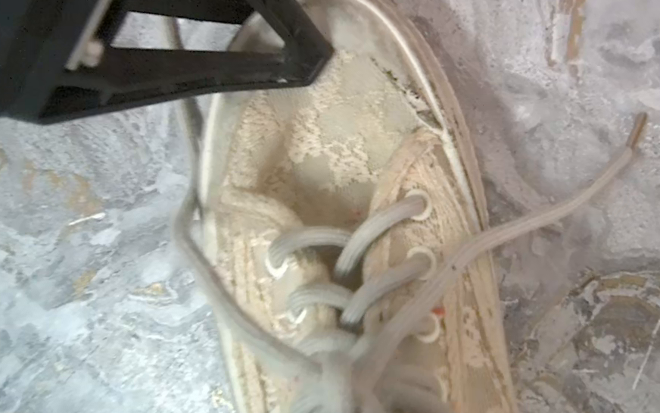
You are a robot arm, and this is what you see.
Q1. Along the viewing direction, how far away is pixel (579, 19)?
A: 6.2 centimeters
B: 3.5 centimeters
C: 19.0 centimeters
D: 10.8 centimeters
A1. C

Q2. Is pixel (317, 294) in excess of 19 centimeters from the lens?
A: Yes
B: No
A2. B

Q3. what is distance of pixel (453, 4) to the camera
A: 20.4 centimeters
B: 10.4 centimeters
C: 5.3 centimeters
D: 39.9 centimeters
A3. A

